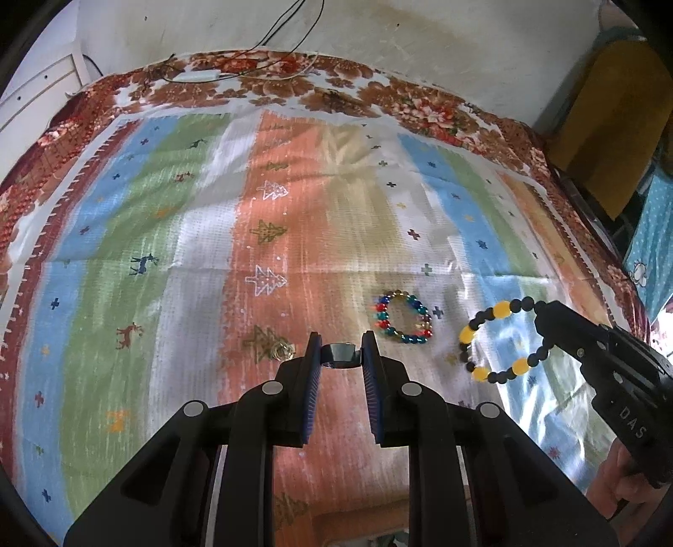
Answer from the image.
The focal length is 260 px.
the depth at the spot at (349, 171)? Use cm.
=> Roughly 40 cm
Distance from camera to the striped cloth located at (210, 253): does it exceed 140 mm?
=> Yes
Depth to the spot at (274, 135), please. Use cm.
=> Roughly 40 cm
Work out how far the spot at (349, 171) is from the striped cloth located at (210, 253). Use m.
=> Roughly 0.26 m
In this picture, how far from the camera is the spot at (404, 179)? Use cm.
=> Roughly 42 cm
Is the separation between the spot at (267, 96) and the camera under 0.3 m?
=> No
